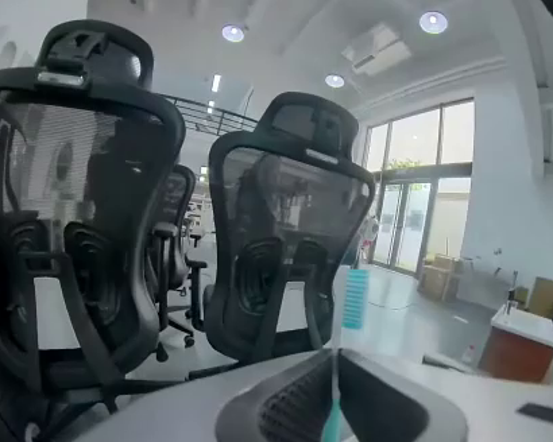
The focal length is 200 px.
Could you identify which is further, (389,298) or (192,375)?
(389,298)

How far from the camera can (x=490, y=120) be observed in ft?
7.668

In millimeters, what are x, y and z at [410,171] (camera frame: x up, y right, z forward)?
(1309, 3169, 4224)

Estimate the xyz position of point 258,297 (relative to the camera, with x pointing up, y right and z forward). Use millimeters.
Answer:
(-233, -63, 614)

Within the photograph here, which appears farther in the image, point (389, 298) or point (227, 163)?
point (389, 298)

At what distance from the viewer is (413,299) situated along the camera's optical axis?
2.311 m

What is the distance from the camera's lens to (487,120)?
7.840 feet

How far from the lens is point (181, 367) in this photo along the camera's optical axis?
36.05 inches

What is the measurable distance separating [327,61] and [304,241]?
6.145m

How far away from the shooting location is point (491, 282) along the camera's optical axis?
1.964 metres

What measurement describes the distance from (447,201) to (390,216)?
1.479 metres

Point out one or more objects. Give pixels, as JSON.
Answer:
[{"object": "slim teal plastic toothbrush", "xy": [352, 299]}]

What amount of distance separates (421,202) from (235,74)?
5768mm

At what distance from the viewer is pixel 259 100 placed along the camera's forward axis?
550.1cm

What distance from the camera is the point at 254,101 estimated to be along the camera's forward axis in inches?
215.80

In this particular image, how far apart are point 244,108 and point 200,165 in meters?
1.970

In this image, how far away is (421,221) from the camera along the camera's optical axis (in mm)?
3808

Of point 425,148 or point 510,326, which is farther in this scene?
point 425,148
